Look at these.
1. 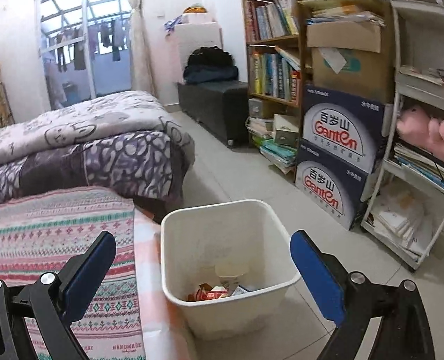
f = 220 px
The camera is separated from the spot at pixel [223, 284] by 2 ft.
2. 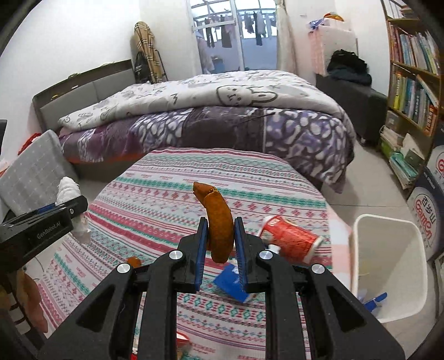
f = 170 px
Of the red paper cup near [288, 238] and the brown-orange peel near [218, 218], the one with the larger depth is the red paper cup.
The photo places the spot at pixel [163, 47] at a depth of 7 ft.
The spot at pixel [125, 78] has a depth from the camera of 6 ft.
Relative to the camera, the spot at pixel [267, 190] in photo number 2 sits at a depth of 1 ft.
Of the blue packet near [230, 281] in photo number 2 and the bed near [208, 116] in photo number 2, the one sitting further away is the bed.
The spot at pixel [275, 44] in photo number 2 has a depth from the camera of 6 ft.
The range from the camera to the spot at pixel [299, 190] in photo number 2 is 1 ft.
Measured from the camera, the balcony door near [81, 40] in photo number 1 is 6 ft away.
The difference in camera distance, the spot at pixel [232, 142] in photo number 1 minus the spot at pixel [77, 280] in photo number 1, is 4 ft.
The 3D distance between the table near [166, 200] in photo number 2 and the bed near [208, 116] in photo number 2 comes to 1 ft.
